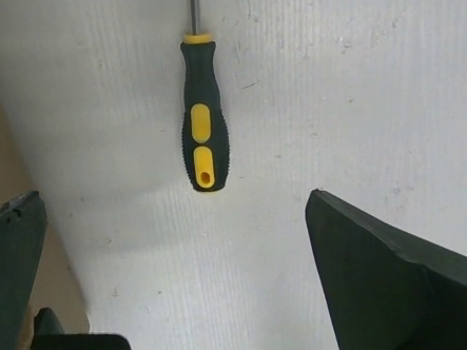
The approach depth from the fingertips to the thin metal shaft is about 0.158 meters.
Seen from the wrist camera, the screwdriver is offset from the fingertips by 0.017 meters to the right.
